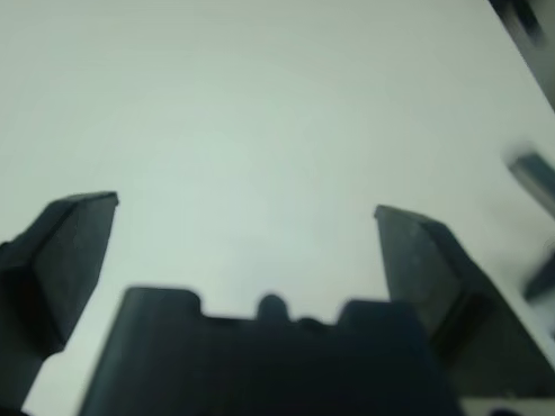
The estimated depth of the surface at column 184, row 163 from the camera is 300mm.
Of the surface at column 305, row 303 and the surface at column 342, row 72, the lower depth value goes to the surface at column 305, row 303.
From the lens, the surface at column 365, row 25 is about 511mm away.
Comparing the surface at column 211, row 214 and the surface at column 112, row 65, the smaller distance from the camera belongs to the surface at column 211, row 214.
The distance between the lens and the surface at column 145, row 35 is 473mm.
